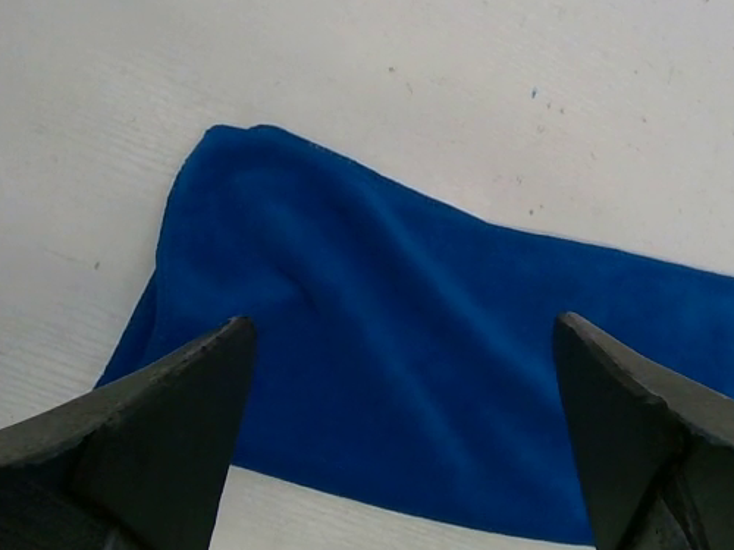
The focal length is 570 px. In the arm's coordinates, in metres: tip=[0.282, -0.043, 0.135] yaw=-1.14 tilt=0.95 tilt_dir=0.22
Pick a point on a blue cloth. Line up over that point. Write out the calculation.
Blue cloth: at (402, 311)
Going straight down, the gripper lands at: (342, 299)
Offset right in the image ≈ 0.029 m
Offset up in the image ≈ -0.006 m
Image right, in the arm's axes = (cos(yaw), sin(yaw)) = (cos(-1.14), sin(-1.14)) = (0.418, -0.909)
Image up, in the arm's axes = (-sin(yaw), cos(yaw)) = (0.909, 0.418)
Move = offset right × image right + offset up × image up = 0.029 × (0.418, -0.909) + (-0.006) × (0.909, 0.418) = (0.007, -0.029) m
New position = tip + move = (0.282, -0.043) + (0.007, -0.029) = (0.289, -0.072) m
Length of the move = √(0.007² + (-0.029)²) = 0.030 m
Lined up before moving (within 0.02 m)? 0.030 ≥ 0.02, so no
